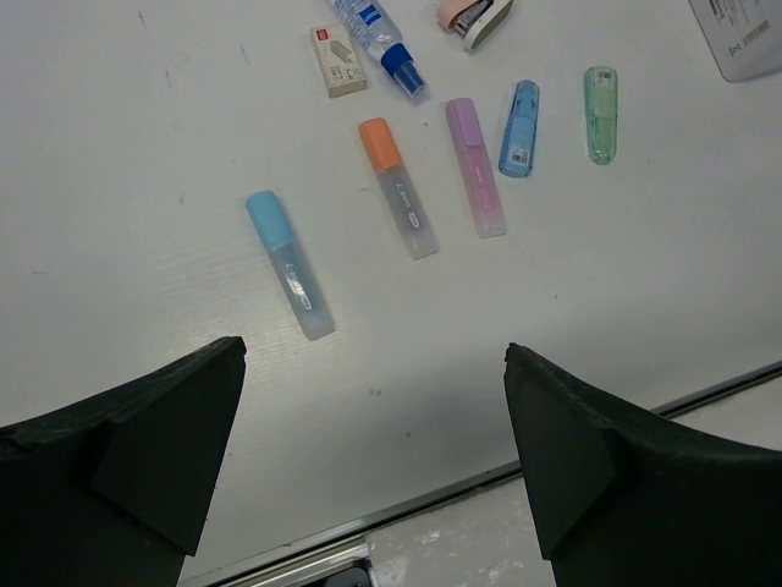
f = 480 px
A grasp on the eraser at <343, 73> requires a jaw opening of about thirty-one millimetres.
To grasp the blue marker at <266, 213>, the gripper must open about twenty-three millimetres.
The picture puts the eraser at <343, 73> at a depth of three hundred eighty-one millimetres.
Along its longest axis, the eraser at <343, 73> measures fifty-six millimetres.
The true length of the blue marker at <266, 213>, not its pixel size, is one hundred seventeen millimetres.
